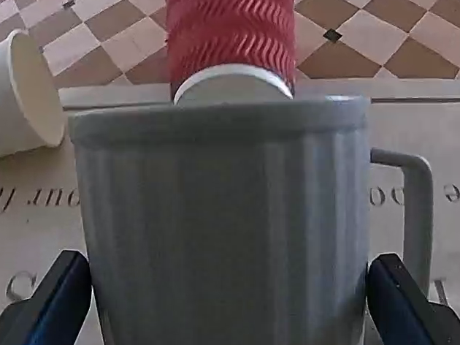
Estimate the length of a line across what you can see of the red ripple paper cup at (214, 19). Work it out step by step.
Real span ≈ 7.3 cm
Edge pixels: (166, 21), (294, 17)
Span in pixels = √((294 − 166)² + (21 − 17)²) = 128 px
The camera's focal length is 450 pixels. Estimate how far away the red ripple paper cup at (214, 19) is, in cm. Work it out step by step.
Distance from the camera = focal length × real span ÷ span in pixels = 450 × 7.3 ÷ 128 = 25.7 cm
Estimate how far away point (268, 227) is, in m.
0.085
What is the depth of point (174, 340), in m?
0.088
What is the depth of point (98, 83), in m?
0.316
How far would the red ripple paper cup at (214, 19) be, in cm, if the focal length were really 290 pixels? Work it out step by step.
Distance from the camera = focal length × real span ÷ span in pixels = 290 × 7.3 ÷ 128 = 16.5 cm
